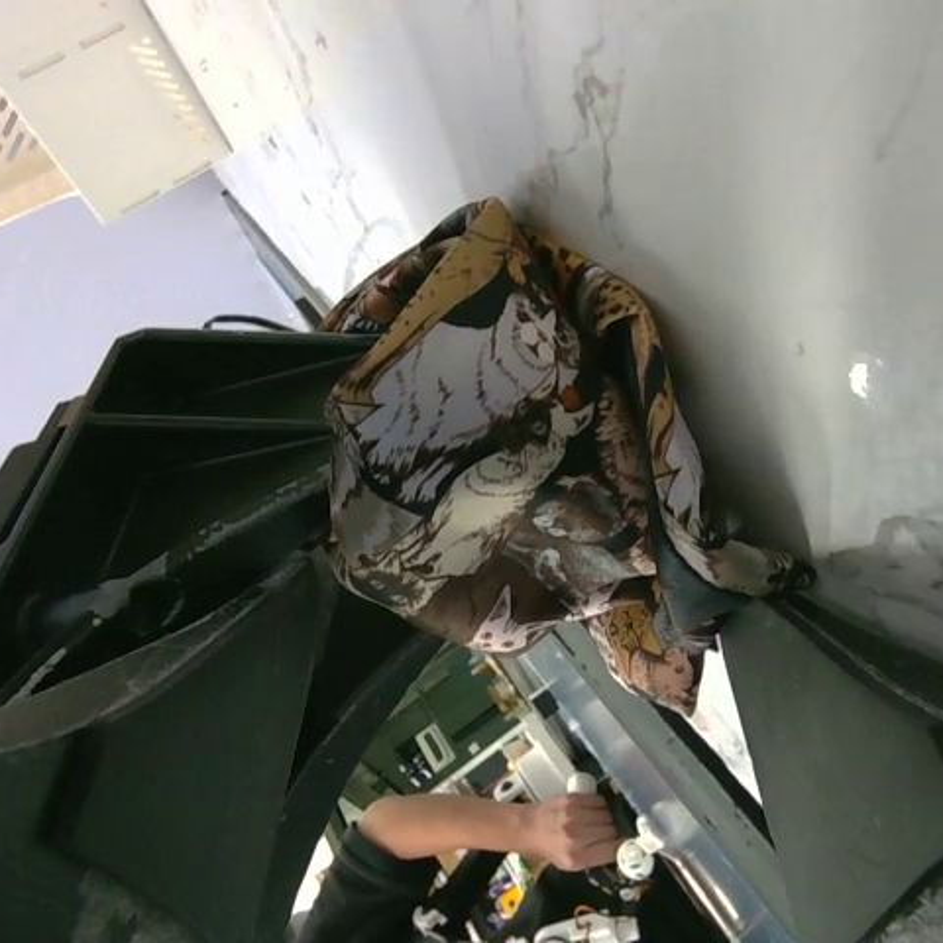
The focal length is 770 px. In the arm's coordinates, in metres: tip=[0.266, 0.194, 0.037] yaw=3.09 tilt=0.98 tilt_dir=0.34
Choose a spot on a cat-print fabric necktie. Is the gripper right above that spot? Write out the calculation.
Cat-print fabric necktie: at (519, 490)
Spot straight below the gripper: (520, 580)
Offset right in the picture ≈ -0.006 m
Offset up in the picture ≈ 0.031 m
Picture right, in the arm's axes = (cos(yaw), sin(yaw)) = (cos(3.09), sin(3.09)) = (-0.999, 0.052)
Picture up, in the arm's axes = (-sin(yaw), cos(yaw)) = (-0.052, -0.999)
Move = offset right × picture right + offset up × picture up = -0.006 × (-0.999, 0.052) + 0.031 × (-0.052, -0.999) = (0.004, -0.031) m
Goal = tip + move = (0.266, 0.194) + (0.004, -0.031) = (0.270, 0.163) m
Length of the move = √(0.004² + (-0.031)²) = 0.031 m
Lined up (within 0.02 m)? 0.031 ≥ 0.02, so no
